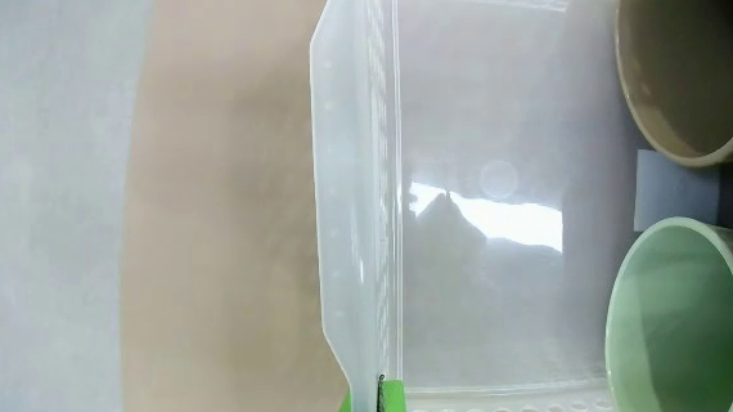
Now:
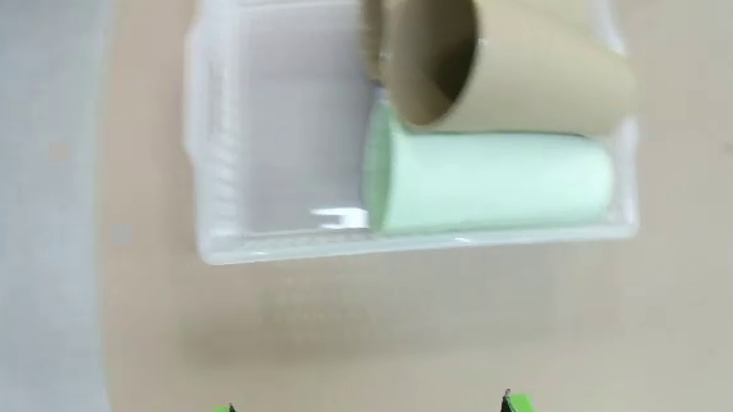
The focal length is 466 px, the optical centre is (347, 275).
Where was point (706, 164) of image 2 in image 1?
out of view
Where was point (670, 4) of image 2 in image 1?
out of view
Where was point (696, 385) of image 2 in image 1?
out of view
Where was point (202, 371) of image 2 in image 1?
out of view
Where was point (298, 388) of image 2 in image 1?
out of view
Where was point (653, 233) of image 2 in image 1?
out of view
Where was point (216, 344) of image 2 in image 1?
out of view
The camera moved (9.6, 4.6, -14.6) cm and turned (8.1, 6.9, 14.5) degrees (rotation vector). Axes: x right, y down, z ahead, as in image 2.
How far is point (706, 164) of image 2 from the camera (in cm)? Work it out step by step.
Match in image 1: out of view, so can't triangulate
Depth by eye ≈ 42.2 cm
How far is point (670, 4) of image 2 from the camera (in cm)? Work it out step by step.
Match in image 1: out of view, so can't triangulate
Depth by eye ≈ 40.7 cm
